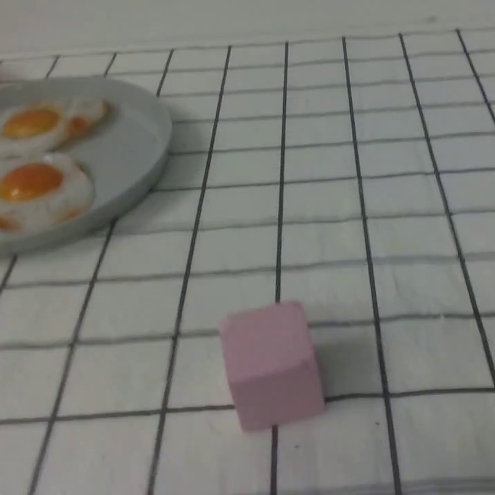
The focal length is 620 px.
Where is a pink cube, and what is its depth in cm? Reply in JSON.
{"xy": [272, 370], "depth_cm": 23.6}
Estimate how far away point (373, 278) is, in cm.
32.0
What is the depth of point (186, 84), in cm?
48.8
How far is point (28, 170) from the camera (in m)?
0.385
